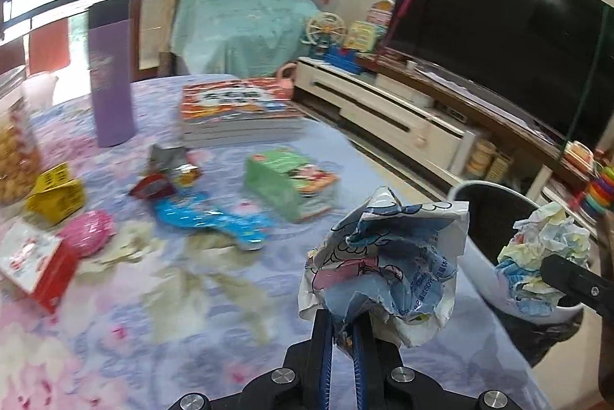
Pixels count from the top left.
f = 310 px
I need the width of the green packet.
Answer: about 6.2 centimetres
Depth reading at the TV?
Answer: about 97.3 centimetres
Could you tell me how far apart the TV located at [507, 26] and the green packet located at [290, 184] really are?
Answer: about 142.9 centimetres
